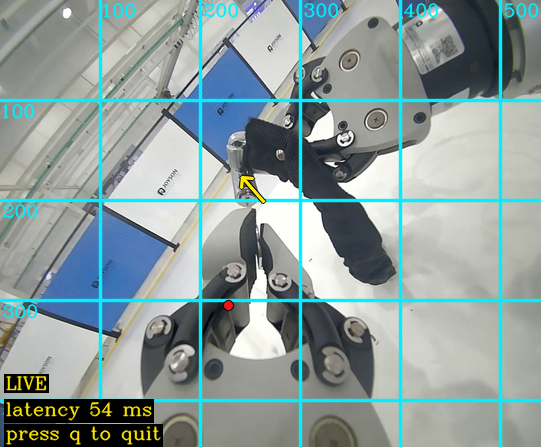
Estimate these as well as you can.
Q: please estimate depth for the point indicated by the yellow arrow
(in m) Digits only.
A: 0.15
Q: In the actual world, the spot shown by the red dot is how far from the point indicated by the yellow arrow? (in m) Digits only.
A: 0.10
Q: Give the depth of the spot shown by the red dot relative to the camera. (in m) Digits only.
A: 0.08
